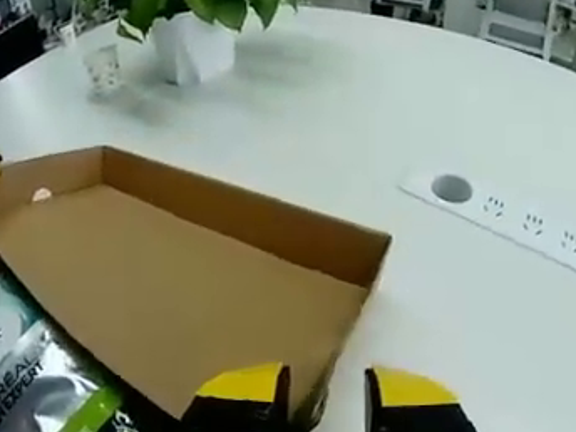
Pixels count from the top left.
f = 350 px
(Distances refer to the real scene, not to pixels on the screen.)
> I'm wondering how far the spot at pixel (128,133) is from the spot at pixel (186,118).
Just about 3.5 in.
> I'm wondering how far the spot at pixel (190,146) is from the spot at pixel (459,372).
Just about 14.2 in.
> I'm wondering how far the spot at pixel (79,79) is from the spot at pixel (46,236).
Just about 26.1 in.
